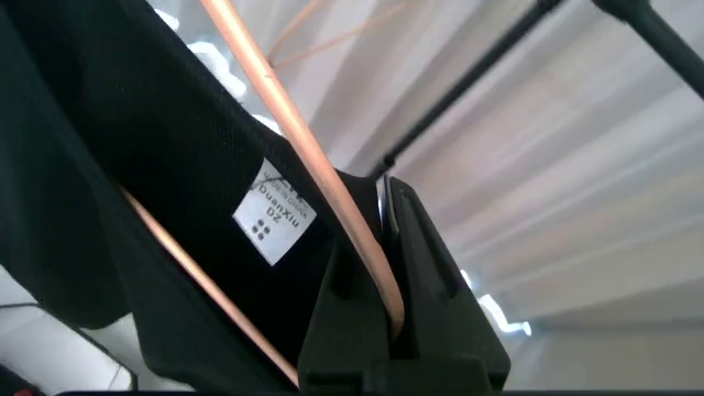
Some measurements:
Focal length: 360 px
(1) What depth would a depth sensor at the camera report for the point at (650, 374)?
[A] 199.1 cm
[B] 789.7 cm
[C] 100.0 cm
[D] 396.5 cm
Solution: [C]
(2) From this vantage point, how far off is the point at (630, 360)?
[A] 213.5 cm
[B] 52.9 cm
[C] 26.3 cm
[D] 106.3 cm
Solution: [D]
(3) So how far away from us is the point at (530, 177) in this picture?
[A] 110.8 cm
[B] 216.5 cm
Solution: [A]
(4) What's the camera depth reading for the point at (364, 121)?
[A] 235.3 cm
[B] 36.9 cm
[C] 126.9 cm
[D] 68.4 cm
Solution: [C]
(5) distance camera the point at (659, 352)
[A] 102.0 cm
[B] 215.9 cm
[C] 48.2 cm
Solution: [A]
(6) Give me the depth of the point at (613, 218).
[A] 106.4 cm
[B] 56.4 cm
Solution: [A]
